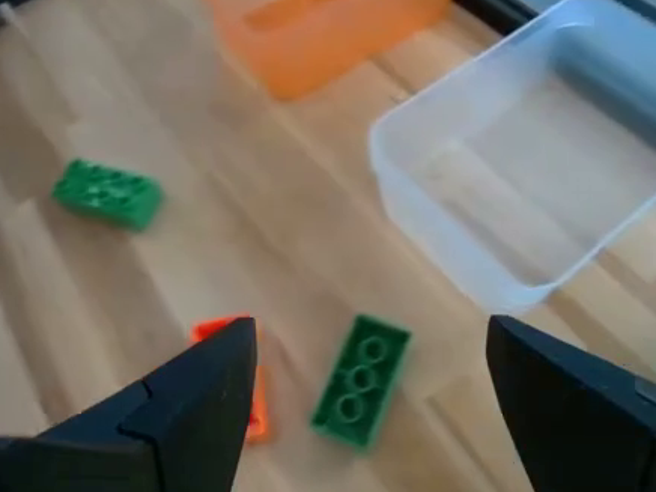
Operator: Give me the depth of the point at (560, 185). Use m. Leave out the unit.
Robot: 0.315
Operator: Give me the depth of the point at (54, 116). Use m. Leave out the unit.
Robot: 0.381
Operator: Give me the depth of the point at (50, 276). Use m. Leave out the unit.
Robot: 0.313
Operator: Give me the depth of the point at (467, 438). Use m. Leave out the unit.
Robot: 0.250
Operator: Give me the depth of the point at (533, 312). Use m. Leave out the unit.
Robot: 0.279
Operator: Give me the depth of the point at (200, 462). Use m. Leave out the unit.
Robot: 0.075
